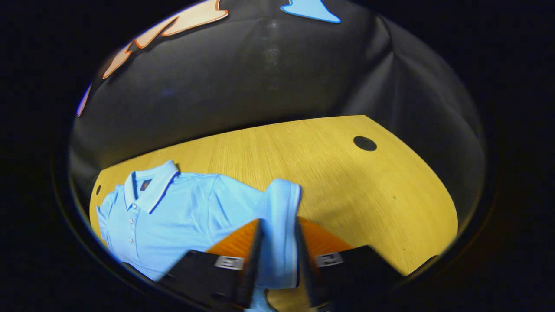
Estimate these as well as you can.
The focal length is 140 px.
The estimated depth of the spot at pixel <289, 75> from the camera is 24.6 centimetres.
From the camera, the spot at pixel <171, 139> is more distant than the spot at pixel <356, 153> by 5.3 centimetres.
The range from the camera to the spot at pixel <288, 118> is 33.2 centimetres.
In this image, the depth of the spot at pixel <320, 151> is roughly 22.1 centimetres.
In this photo, of the spot at pixel <294, 211> and the spot at pixel <200, 81>, the more distant one is the spot at pixel <200, 81>.
As the crow flies, the spot at pixel <294, 211> to the spot at pixel <171, 139> is 32.9 centimetres.
